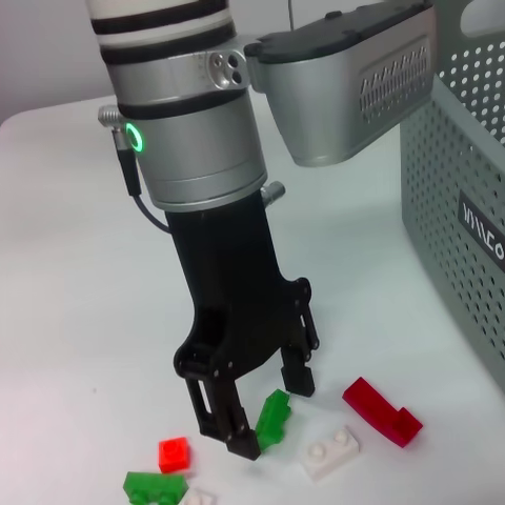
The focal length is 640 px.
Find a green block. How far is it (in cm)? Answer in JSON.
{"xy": [145, 488], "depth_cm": 34.7}
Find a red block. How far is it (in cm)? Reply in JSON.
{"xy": [398, 425], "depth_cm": 37.1}
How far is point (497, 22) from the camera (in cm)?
80.7
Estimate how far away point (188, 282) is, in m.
0.311
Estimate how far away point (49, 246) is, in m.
0.519
